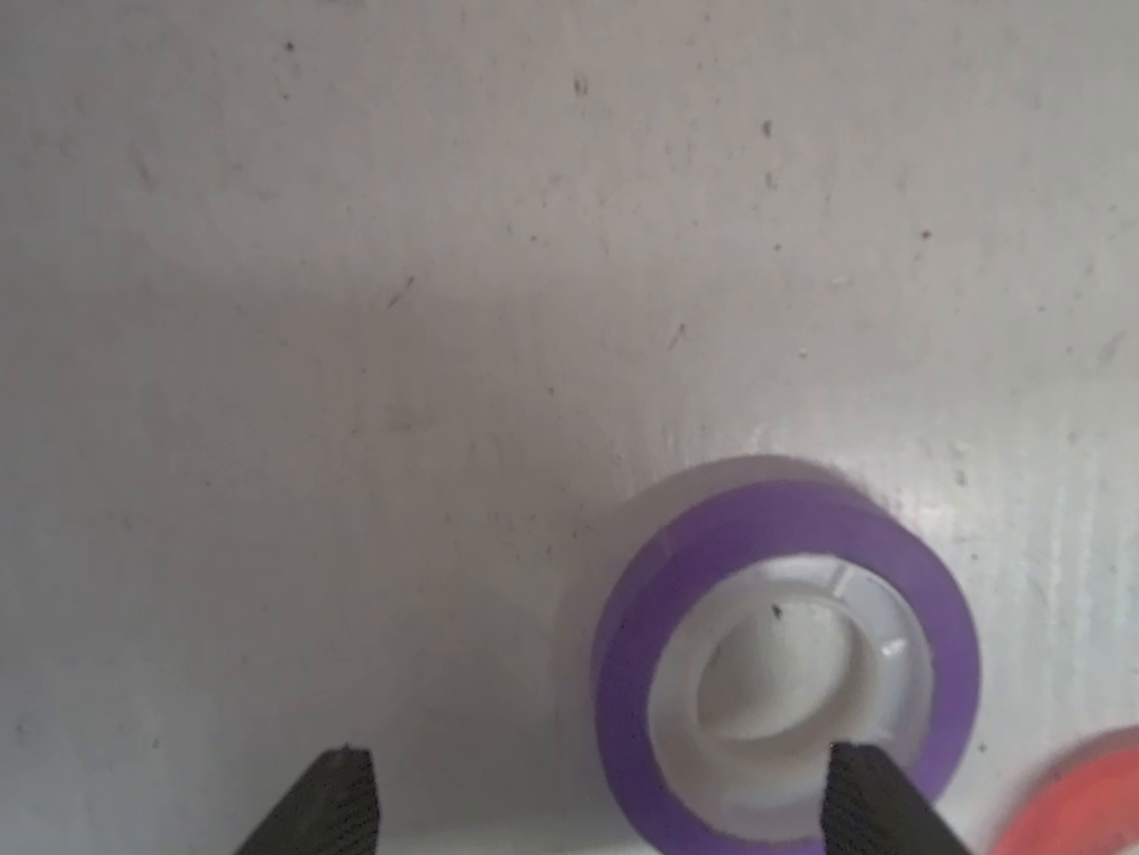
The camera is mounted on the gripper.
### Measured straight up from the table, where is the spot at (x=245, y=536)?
Its height is 0.000 m.

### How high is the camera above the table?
It's 0.096 m up.

